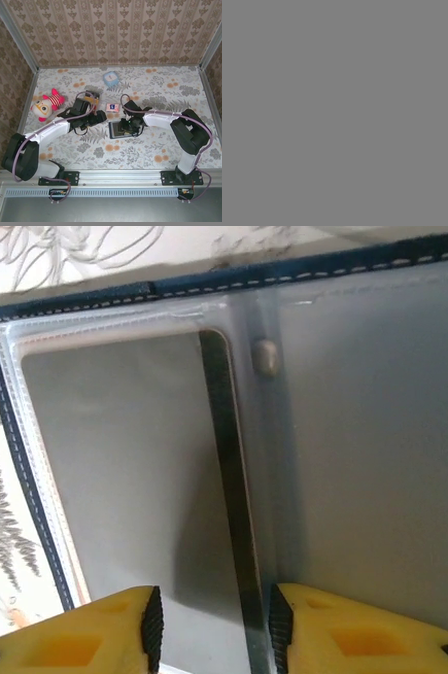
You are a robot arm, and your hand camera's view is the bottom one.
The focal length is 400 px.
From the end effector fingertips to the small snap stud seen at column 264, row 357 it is 6 centimetres.
